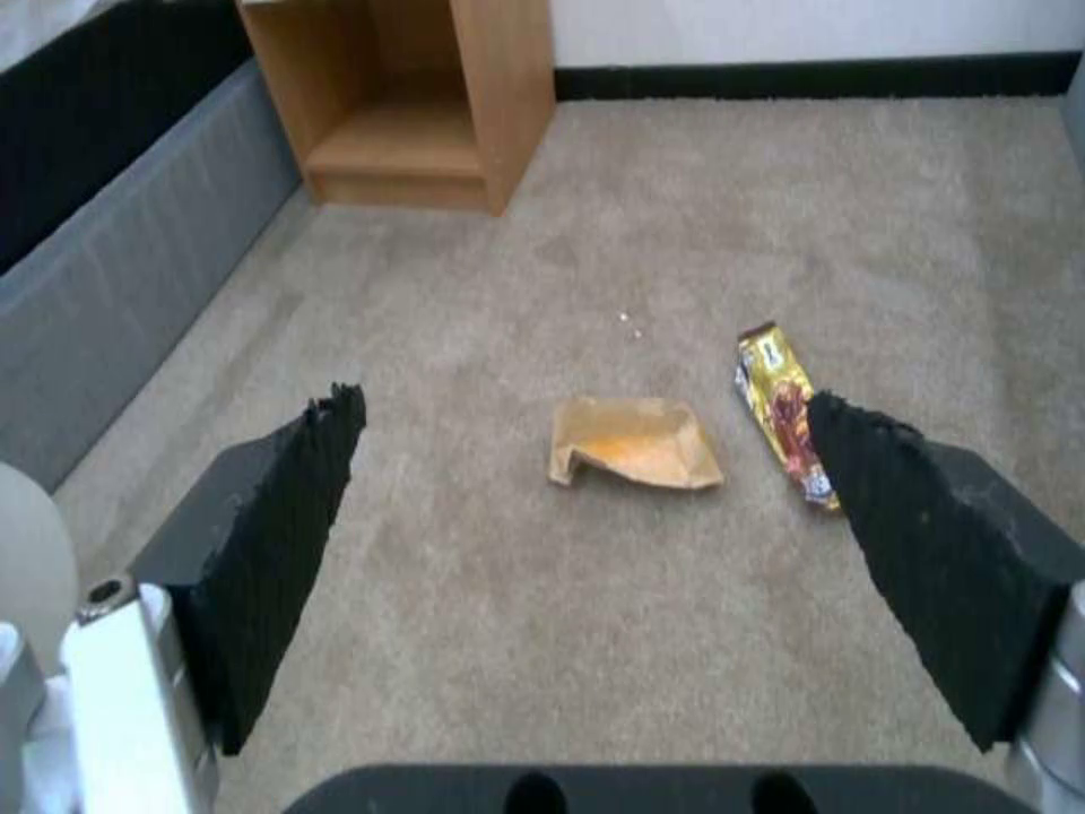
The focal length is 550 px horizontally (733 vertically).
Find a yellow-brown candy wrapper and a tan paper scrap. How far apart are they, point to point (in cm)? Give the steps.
Yellow-brown candy wrapper: at (782, 408), depth ≈ 60.3 cm
Tan paper scrap: at (633, 442), depth ≈ 56.6 cm
Offset across the image ≈ 17.2 cm
Depth offset = 60.3 − 56.6 = 3.7 cm
Straight-line distance = √(offset across the image² + depth offset²) = √(17.2² + 3.7²) = 17.6 cm
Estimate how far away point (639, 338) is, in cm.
72.3
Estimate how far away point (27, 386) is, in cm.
70.6
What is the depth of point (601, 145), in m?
1.008
